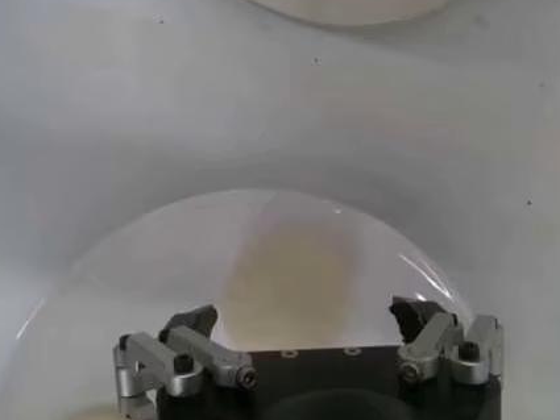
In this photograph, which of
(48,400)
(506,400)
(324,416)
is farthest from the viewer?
(506,400)

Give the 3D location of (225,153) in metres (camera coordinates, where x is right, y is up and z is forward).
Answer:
(-0.037, 0.039, 0.297)

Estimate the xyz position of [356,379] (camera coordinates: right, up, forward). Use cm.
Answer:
(2.6, -5.8, 14.8)

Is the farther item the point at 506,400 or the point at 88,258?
the point at 506,400

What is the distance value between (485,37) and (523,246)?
16.2 cm

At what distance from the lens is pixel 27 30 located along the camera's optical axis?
288mm

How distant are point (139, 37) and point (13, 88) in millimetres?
88

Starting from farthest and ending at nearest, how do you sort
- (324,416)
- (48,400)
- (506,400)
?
(506,400) > (48,400) > (324,416)

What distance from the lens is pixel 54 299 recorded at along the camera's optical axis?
26.8 centimetres

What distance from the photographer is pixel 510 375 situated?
0.31 meters

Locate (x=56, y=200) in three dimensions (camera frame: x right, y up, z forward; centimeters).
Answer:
(-14.5, 0.6, 28.1)

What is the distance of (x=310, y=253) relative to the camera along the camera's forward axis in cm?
28.9

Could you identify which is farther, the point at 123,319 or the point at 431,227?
the point at 431,227

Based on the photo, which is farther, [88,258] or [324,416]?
[88,258]

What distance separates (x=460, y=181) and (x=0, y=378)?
0.33 metres

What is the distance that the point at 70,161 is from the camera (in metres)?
0.28

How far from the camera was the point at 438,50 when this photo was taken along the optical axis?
0.33 metres

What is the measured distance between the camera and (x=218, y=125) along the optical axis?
0.30m

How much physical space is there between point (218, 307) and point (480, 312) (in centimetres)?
18.5

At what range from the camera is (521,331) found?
310mm

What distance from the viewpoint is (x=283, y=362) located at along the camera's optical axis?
0.518 ft

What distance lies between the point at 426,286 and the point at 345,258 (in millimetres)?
58

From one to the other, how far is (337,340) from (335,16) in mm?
228
